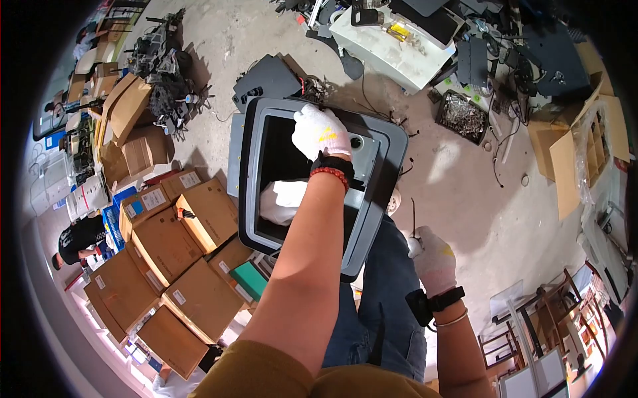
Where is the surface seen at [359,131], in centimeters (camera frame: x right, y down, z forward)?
(5.3, -15.1, 35.5)

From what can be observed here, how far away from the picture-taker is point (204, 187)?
1104mm

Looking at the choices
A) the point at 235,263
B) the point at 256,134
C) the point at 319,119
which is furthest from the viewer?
the point at 235,263

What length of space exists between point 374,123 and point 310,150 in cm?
13.4

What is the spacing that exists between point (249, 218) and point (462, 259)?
115.3 cm

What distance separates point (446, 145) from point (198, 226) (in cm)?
135.1

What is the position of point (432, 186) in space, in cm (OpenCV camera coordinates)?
(49.9, -12.6, 91.7)

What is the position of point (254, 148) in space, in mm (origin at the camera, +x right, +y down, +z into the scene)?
(-173, -146, 424)

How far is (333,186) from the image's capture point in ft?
0.914

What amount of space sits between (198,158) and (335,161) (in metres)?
1.317

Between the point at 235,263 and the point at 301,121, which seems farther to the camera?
the point at 235,263

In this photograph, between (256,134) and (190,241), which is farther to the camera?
(190,241)

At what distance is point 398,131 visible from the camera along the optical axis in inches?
13.81

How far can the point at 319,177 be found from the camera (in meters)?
0.287

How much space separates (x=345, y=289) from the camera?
0.561 m

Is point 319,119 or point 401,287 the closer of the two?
point 319,119

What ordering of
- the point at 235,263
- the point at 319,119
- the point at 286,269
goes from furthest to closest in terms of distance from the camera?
1. the point at 235,263
2. the point at 319,119
3. the point at 286,269

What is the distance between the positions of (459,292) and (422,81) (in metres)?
0.696

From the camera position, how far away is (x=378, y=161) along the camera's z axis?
37.8 cm

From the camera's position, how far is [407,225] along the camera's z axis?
981 mm

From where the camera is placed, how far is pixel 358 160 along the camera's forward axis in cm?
58.5

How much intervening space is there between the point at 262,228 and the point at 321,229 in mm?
412

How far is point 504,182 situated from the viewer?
77.7cm
